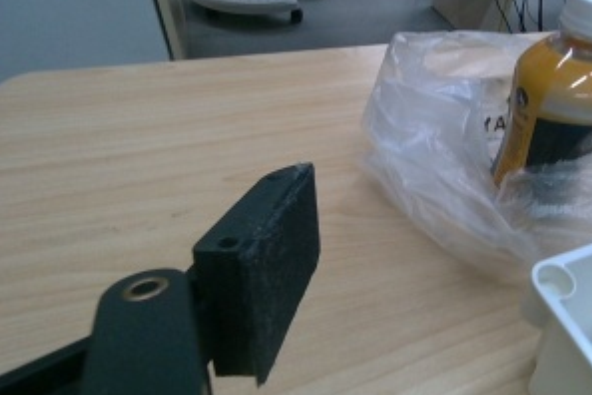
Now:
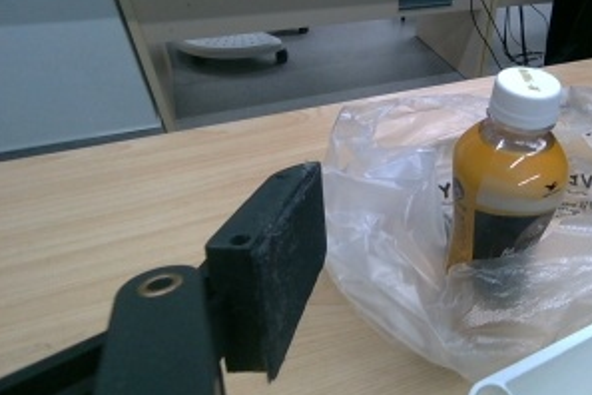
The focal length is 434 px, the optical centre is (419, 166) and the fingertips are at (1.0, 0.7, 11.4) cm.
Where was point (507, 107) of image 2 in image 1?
[580, 16]
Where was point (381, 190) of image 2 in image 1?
[440, 103]
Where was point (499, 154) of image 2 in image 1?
[566, 63]
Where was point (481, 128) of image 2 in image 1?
[548, 42]
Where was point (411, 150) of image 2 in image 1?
[457, 81]
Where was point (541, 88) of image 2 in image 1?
out of view
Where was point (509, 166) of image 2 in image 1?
[574, 76]
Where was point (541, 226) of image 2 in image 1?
out of view
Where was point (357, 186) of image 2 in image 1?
[417, 97]
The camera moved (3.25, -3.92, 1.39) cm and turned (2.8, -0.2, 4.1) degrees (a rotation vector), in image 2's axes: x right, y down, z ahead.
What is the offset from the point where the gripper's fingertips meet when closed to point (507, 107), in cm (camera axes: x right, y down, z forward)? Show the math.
Match in image 1: (580, 16)
Lens distortion: small
Without the rotation = (580, 16) rotated by (-2.8, 0.2, -4.1) degrees = (569, 28)
Parallax in y = 28 - 107 = -79 px
Pixels from centre = 28 - 166 = -138 px
Depth = (focal length * move down - pixels from centre * move ahead) / parallax = (434 * (-3.92) - (-138) * 1.39) / (-79) = (-1701.28 - (-191.82)) / (-79) = -1509.46 / (-79) = 19.1 cm
Right of the camera = (x - centre x) * depth / focal length = (507 - 419) * 19.1 / 434 = 3.9 cm
Down from the camera = (y - centre y) * depth / focal length = (107 - 166) * 19.1 / 434 = -2.6 cm
Offset = (right, down, depth) - fingertips = (3.9, -2.6, 19.1) - (1.0, 0.7, 11.4) = (2.9, -3.3, 7.7) cm
If I closed now, would that point be between the fingertips? no
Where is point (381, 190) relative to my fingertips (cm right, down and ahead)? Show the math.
Match in image 1: (440, 103)
Lens distortion: small
Without the rotation = (440, 103) rotated by (-2.8, 0.2, -4.1) degrees = (438, 123)
Parallax in y = 123 - 190 = -67 px
Pixels from centre = 123 - 166 = -43 px
Depth = (focal length * move down - pixels from centre * move ahead) / parallax = (434 * (-3.92) - (-43) * 1.39) / (-67) = (-1701.28 - (-59.77)) / (-67) = -1641.51 / (-67) = 24.5 cm
Right of the camera = (x - centre x) * depth / focal length = (381 - 419) * 24.5 / 434 = -2.1 cm
Down from the camera = (y - centre y) * depth / focal length = (190 - 166) * 24.5 / 434 = 1.4 cm
Offset = (right, down, depth) - fingertips = (-2.1, 1.4, 24.5) - (1.0, 0.7, 11.4) = (-3.1, 0.7, 13.1) cm
If I closed now, would that point be between the fingertips? no
